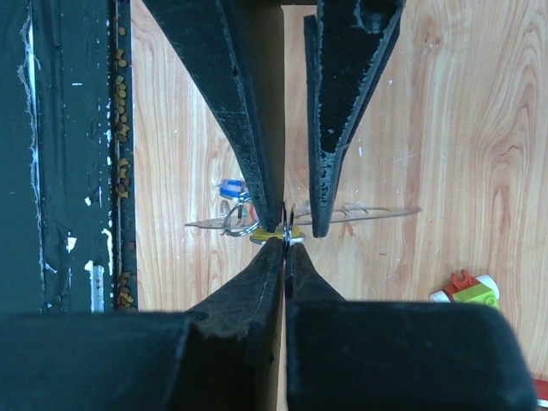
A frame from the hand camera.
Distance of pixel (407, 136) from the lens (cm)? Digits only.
34.5
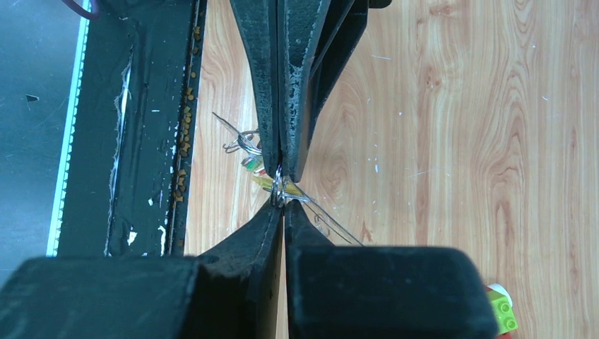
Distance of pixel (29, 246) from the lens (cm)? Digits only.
33.4
